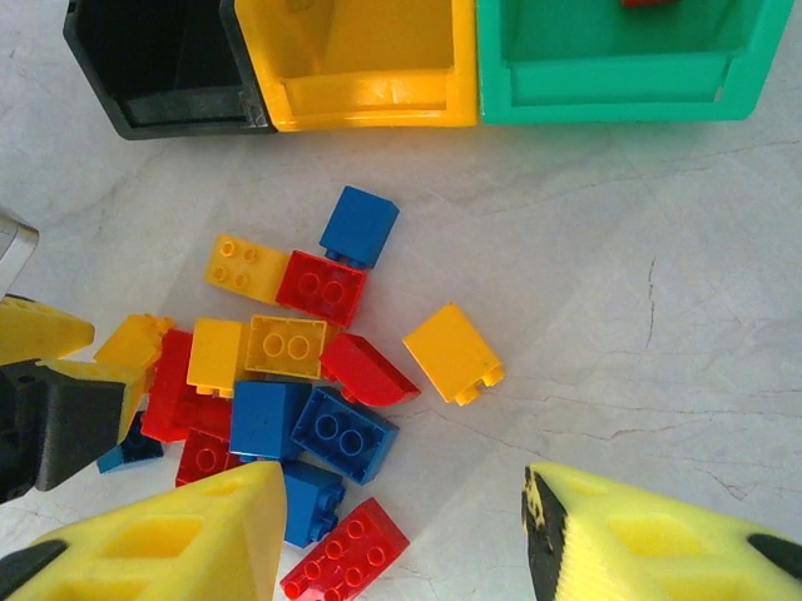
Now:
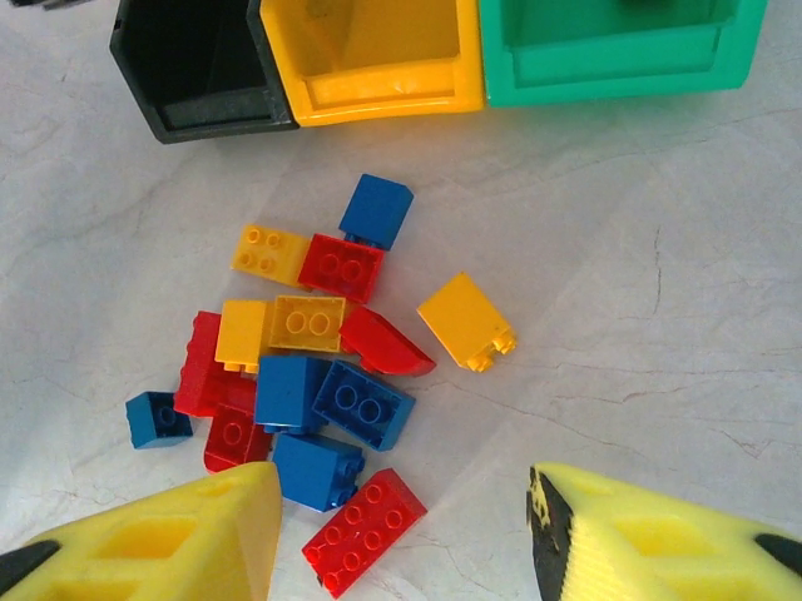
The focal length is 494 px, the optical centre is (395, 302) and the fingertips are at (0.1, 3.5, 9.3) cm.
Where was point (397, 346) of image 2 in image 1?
[381, 375]
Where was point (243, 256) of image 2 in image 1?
[217, 269]
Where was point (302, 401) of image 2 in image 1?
[281, 429]
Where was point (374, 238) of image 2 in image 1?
[356, 257]
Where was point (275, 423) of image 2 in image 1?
[250, 453]
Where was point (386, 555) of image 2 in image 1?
[368, 588]
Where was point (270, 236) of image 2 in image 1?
[245, 249]
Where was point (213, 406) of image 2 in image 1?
[185, 430]
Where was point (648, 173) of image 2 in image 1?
[645, 200]
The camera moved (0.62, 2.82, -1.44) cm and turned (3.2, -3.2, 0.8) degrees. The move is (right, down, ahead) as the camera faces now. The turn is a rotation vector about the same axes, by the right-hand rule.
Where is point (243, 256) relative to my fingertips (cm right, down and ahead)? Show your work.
Same point in image 1: (217, 269)
Lens distortion: small
Corrected for the turn = (217, 269) rotated by (-3.2, 3.2, -0.8) degrees = (248, 299)
Parallax in y = 299 - 256 = 43 px
Pixels from centre = 299 - 302 = -3 px
Depth = (focal length · move down - pixels from centre · move ahead) / parallax = (494 · 2.82 - (-3) · (-1.44)) / 43 = (1393.08 - 4.32) / 43 = 1388.76 / 43 = 32.3 cm
Right of the camera = (x - centre x) · depth / focal length = (243 - 395) · 32.3 / 494 = -9.9 cm
Down from the camera = (y - centre y) · depth / focal length = (256 - 302) · 32.3 / 494 = -3.0 cm
From the fingertips = (right, down, depth) - fingertips = (-9.9, -3.0, 32.3) - (0.1, 3.5, 9.3) = (-10.0, -6.5, 23.0) cm
Between the fingers? no
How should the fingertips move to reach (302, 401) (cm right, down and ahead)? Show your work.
Same point in image 1: (281, 429)
Lens distortion: small
Corrected for the turn = (281, 429) rotated by (-3.2, 3.2, -0.8) degrees = (310, 459)
Parallax in y = 459 - 401 = 58 px
Pixels from centre = 459 - 302 = 157 px
Depth = (focal length · move down - pixels from centre · move ahead) / parallax = (494 · 2.82 - 157 · (-1.44)) / 58 = (1393.08 - (-226.08)) / 58 = 1619.16 / 58 = 27.9 cm
Right of the camera = (x - centre x) · depth / focal length = (302 - 395) · 27.9 / 494 = -5.3 cm
Down from the camera = (y - centre y) · depth / focal length = (401 - 302) · 27.9 / 494 = 5.6 cm
From the fingertips = (right, down, depth) - fingertips = (-5.3, 5.6, 27.9) - (0.1, 3.5, 9.3) = (-5.4, 2.1, 18.6) cm
Between the fingers? no
